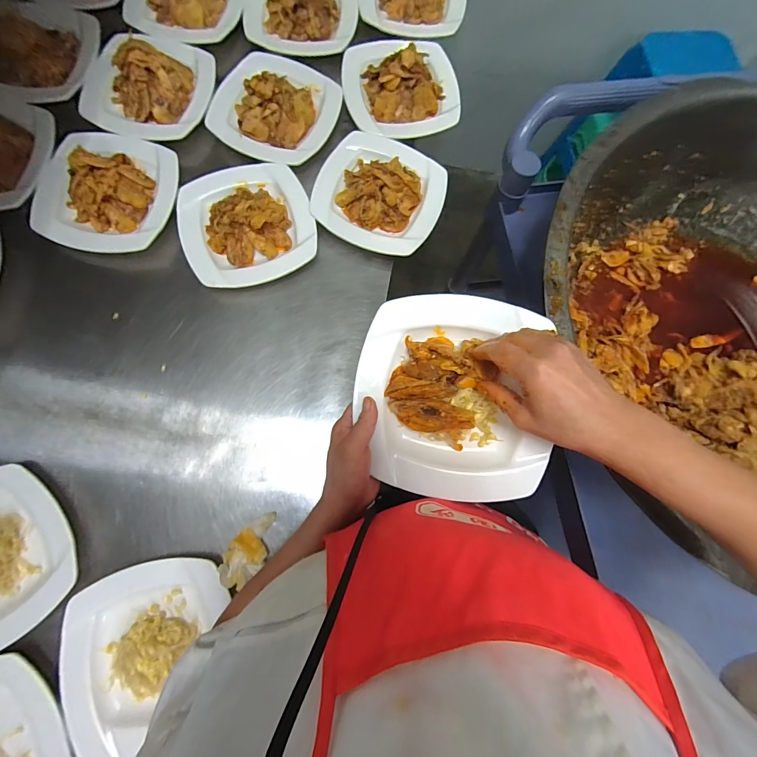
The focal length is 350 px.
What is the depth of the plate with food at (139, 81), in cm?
53.9
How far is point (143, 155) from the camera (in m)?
0.507
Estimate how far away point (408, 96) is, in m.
0.579
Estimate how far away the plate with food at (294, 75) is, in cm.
58.7
